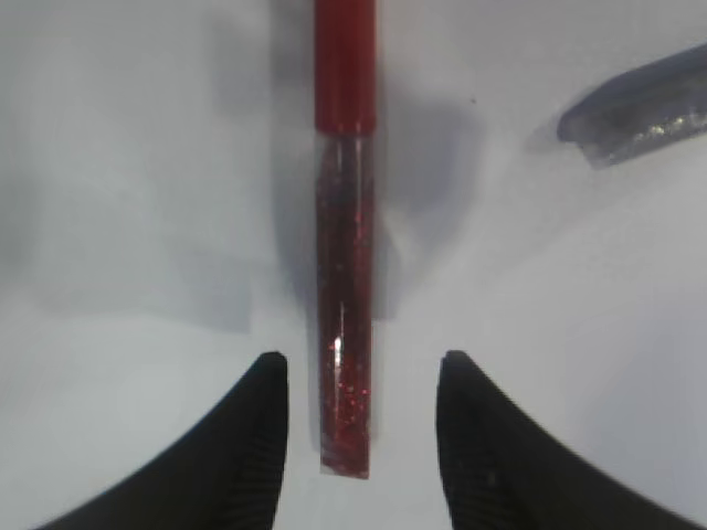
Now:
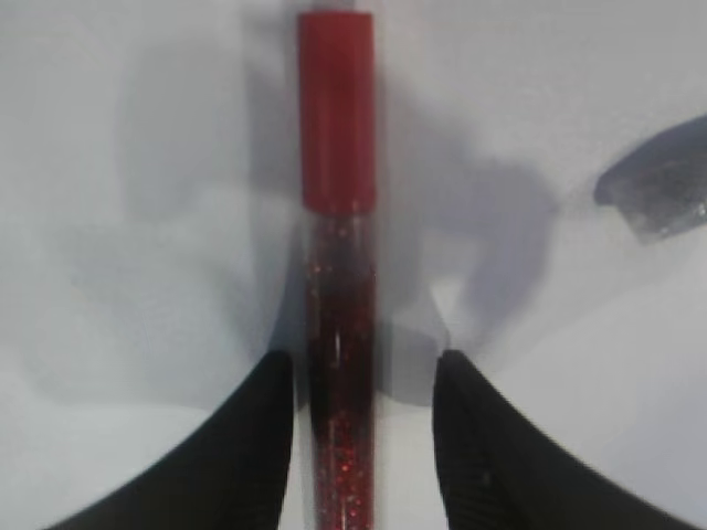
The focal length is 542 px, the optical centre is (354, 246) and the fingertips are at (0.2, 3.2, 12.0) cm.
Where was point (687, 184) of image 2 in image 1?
[631, 118]
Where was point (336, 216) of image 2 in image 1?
[342, 138]
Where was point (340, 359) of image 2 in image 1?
[345, 263]
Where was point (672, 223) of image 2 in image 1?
[617, 150]
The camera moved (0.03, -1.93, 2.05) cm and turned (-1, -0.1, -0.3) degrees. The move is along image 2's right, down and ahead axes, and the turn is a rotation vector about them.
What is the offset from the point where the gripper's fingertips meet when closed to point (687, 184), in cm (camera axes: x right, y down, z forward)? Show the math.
Match in image 1: (631, 118)
Lens distortion: small
Corrected for the turn = (631, 118) rotated by (1, 0.1, 0.3) degrees = (634, 109)
Disparity in y = 109 - 184 = -75 px
Pixels from centre = 109 - 246 = -137 px
Depth = (focal length * move down - pixels from centre * move ahead) / disparity = (542 * (-1.93) - (-137) * 2.05) / (-75) = (-1046.06 - (-280.85)) / (-75) = -765.21 / (-75) = 10.2 cm
Right of the camera = (x - centre x) * depth / focal length = (687 - 354) * 10.2 / 542 = 6.3 cm
Down from the camera = (y - centre y) * depth / focal length = (184 - 246) * 10.2 / 542 = -1.2 cm
From the fingertips = (right, down, depth) - fingertips = (6.3, -1.2, 10.2) - (0.2, 3.2, 12.0) = (6.1, -4.4, -1.8) cm
Between the fingers? no
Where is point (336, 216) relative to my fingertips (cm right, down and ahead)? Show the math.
Match in image 1: (342, 138)
Lens distortion: small
Corrected for the turn = (342, 138) rotated by (1, 0.1, 0.3) degrees = (343, 128)
Disparity in y = 128 - 216 = -88 px
Pixels from centre = 128 - 246 = -118 px
Depth = (focal length * move down - pixels from centre * move ahead) / disparity = (542 * (-1.93) - (-118) * 2.05) / (-88) = (-1046.06 - (-241.9)) / (-88) = -804.16 / (-88) = 9.1 cm
Right of the camera = (x - centre x) * depth / focal length = (336 - 354) * 9.1 / 542 = -0.3 cm
Down from the camera = (y - centre y) * depth / focal length = (216 - 246) * 9.1 / 542 = -0.5 cm
From the fingertips = (right, down, depth) - fingertips = (-0.3, -0.5, 9.1) - (0.2, 3.2, 12.0) = (-0.5, -3.7, -2.9) cm
Between the fingers? no
